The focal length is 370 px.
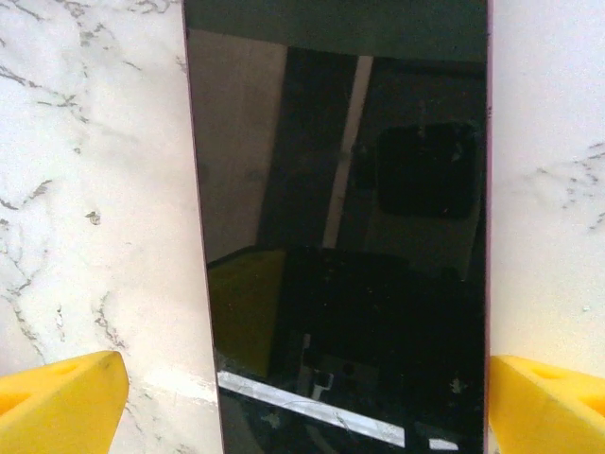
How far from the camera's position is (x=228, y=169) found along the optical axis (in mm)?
94

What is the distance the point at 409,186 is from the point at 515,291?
4.0cm

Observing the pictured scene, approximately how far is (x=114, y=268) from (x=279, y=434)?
0.234ft

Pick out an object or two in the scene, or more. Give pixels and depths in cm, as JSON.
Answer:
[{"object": "phone", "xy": [340, 235], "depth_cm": 8.7}]

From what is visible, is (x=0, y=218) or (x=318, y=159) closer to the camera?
(x=318, y=159)

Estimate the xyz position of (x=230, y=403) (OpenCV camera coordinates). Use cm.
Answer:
(-2.0, 4.9, 10.5)

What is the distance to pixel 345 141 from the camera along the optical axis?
0.08 m

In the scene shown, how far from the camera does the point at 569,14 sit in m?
0.08

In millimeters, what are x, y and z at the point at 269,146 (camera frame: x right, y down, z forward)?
(-8, -20, 90)

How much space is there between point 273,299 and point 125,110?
72mm

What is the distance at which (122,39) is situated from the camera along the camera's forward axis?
108mm

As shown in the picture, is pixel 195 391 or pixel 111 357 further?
pixel 195 391

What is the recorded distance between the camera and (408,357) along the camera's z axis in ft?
0.28

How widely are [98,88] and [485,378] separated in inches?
5.16

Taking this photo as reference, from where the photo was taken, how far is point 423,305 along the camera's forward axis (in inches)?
3.30

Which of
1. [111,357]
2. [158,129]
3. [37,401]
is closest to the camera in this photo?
[37,401]

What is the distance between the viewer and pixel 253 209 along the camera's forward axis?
0.09 m

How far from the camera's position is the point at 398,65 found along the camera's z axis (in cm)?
7.8
